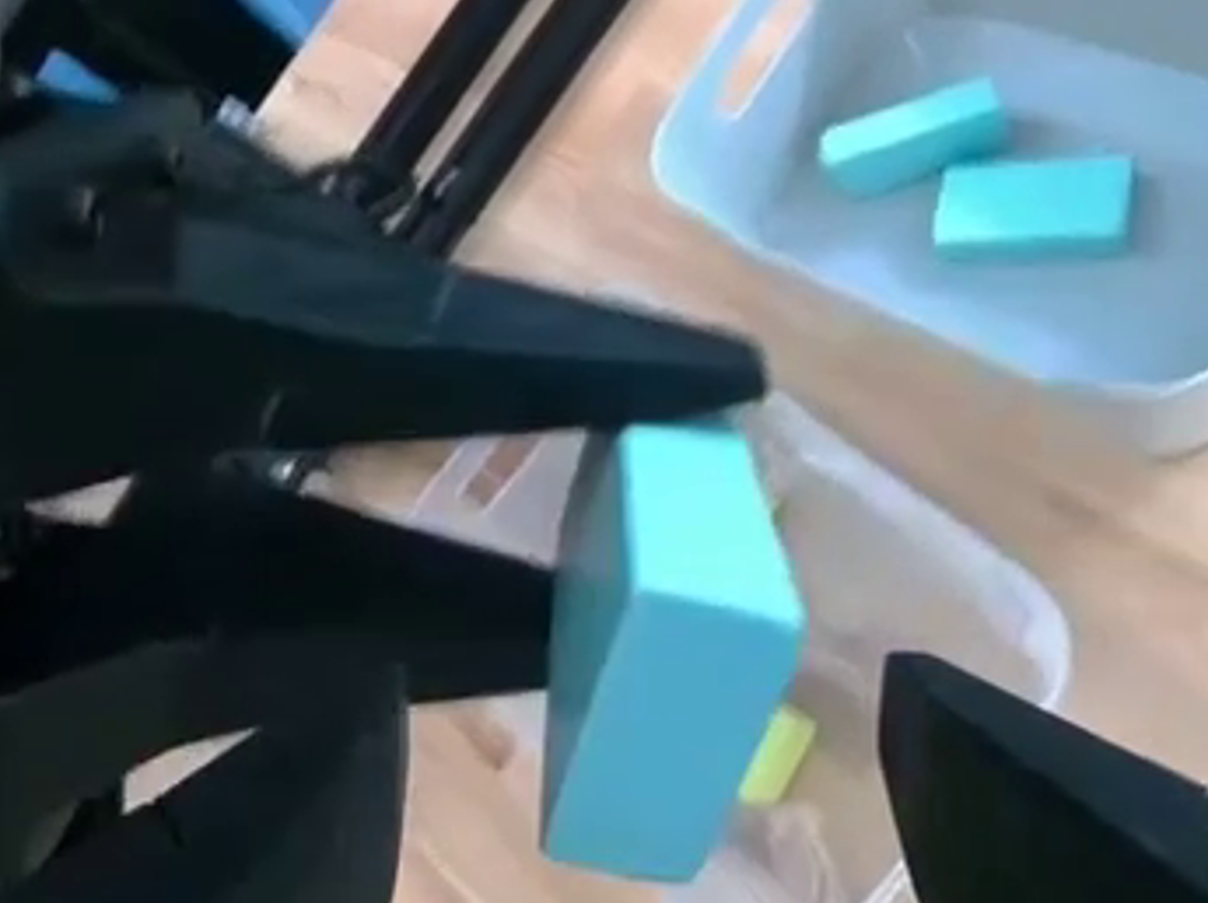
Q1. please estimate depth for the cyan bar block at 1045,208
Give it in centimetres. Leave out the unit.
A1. 37.7

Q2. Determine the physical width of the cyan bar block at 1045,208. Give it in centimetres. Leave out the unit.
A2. 3.3

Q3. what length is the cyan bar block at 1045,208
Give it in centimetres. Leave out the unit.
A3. 6.1

